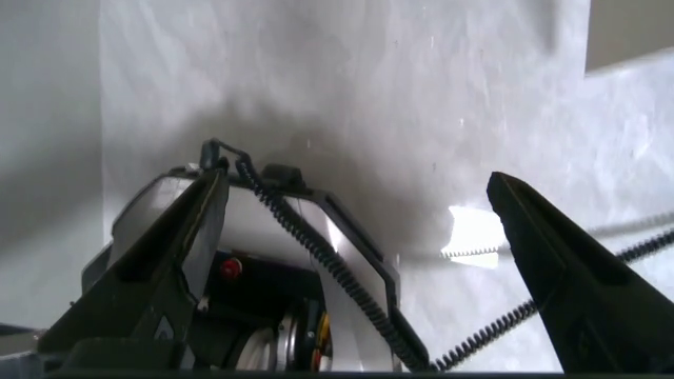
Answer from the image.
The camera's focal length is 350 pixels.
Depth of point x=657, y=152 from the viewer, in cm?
57.0 cm.

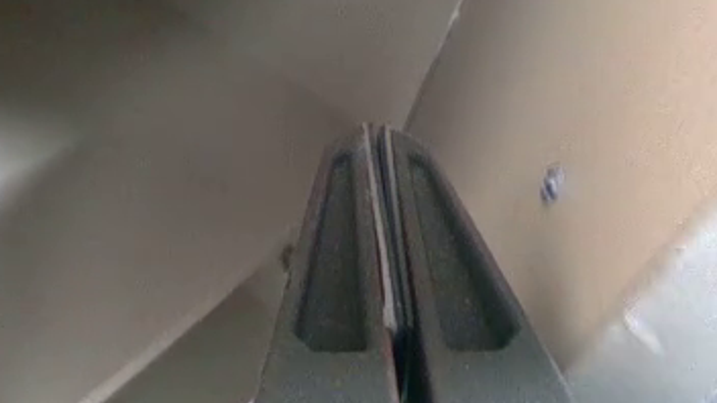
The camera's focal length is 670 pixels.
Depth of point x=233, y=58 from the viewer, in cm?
57.7 cm.

